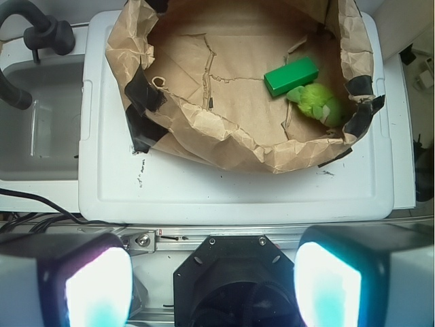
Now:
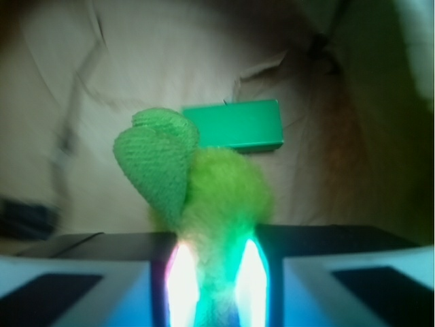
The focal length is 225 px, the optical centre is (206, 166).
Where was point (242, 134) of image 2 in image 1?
[297, 77]
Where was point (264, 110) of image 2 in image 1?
[304, 64]
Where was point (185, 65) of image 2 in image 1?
[257, 54]
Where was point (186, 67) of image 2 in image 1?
[258, 55]
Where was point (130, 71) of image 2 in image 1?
[231, 64]
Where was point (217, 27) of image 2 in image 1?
[268, 32]
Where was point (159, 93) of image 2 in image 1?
[248, 71]
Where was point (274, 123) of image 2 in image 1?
[311, 69]
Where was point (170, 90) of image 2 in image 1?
[253, 68]
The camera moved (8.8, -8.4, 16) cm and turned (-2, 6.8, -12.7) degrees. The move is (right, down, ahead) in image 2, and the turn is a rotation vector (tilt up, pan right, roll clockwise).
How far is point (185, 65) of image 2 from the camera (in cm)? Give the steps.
In image 1: (257, 54)
Lens distortion: small
With the camera's turn undone = (257, 54) rotated by (2, -6.8, 12.7) degrees = (254, 58)
Disparity in x = 254 - 185 = 69 px
Pixels from centre = 254 - 206 = 48 px
Depth = (focal length * move right - pixels from centre * move ahead) / disparity = (225 * 8.8 - 48 * 16) / 69 = (1980 - 768) / 69 = 1212 / 69 = 17.6 cm
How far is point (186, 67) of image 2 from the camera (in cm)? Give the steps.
In image 1: (258, 55)
Lens distortion: small
With the camera's turn undone = (258, 55) rotated by (2, -6.8, 12.7) degrees = (255, 59)
Disparity in x = 255 - 186 = 69 px
Pixels from centre = 255 - 206 = 49 px
Depth = (focal length * move right - pixels from centre * move ahead) / disparity = (225 * 8.8 - 49 * 16) / 69 = (1980 - 784) / 69 = 1196 / 69 = 17.3 cm
